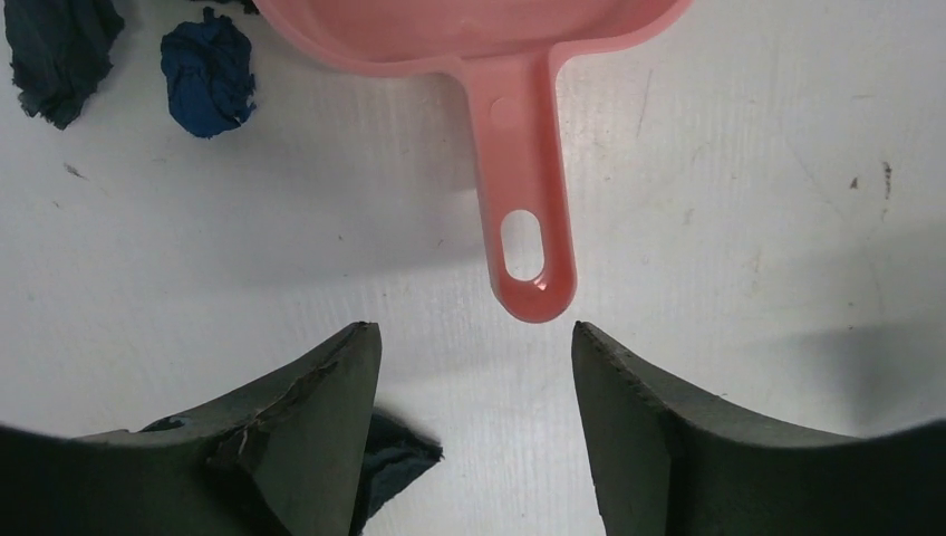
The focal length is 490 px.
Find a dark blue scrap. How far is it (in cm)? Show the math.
Pixel: (205, 49)
Endpoints: (167, 80), (249, 64)
Apparent size = √((249 − 167)² + (80 − 64)²) = 84 px
True size ≈ 2.5 cm
Depth = focal length × true size / apparent size = 490 × 2.5 / 84 = 14.6 cm
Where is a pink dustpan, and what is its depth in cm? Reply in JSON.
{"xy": [376, 47], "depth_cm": 16.7}
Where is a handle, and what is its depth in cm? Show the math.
Pixel: (507, 83)
Endpoints: (507, 57), (532, 321)
Apparent size = √((532 − 507)² + (321 − 57)²) = 265 px
True size ≈ 8.3 cm
Depth = focal length × true size / apparent size = 490 × 8.3 / 265 = 15.3 cm
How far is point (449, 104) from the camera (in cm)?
17.9
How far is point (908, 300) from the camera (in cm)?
23.9
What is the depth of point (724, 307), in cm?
22.5
